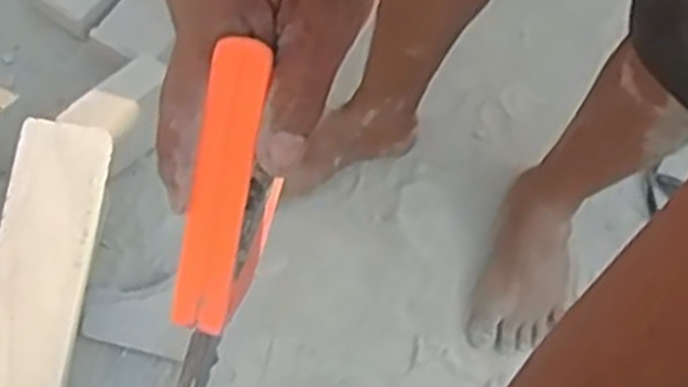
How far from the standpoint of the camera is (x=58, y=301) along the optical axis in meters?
0.959

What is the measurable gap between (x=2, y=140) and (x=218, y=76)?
0.917 metres

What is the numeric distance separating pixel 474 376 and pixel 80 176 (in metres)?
0.518

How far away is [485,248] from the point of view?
1171mm

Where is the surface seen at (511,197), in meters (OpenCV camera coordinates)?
(0.201, 0.006, 1.173)

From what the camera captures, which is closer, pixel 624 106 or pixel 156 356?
pixel 624 106

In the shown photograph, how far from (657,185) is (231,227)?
3.191 feet

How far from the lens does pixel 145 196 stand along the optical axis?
115.6cm

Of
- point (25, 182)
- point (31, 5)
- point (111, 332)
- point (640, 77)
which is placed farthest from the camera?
point (31, 5)

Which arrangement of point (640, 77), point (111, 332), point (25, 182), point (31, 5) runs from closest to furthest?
1. point (640, 77)
2. point (25, 182)
3. point (111, 332)
4. point (31, 5)

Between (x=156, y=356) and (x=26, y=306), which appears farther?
(x=156, y=356)

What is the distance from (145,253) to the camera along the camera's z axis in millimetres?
1139

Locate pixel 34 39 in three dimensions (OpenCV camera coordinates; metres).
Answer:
(-0.431, -0.217, 1.243)

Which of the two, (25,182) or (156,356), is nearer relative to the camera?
(25,182)

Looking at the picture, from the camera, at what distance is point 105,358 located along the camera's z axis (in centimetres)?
108.4

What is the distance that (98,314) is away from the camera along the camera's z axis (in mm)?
1085

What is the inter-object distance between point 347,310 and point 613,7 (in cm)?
54.2

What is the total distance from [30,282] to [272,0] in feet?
2.308

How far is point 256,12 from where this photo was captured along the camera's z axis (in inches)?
13.50

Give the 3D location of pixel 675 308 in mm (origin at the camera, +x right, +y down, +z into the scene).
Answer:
(81, 29, 242)

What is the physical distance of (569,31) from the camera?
4.238 ft

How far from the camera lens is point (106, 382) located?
1.073 metres

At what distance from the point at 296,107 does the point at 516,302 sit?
33.02 inches
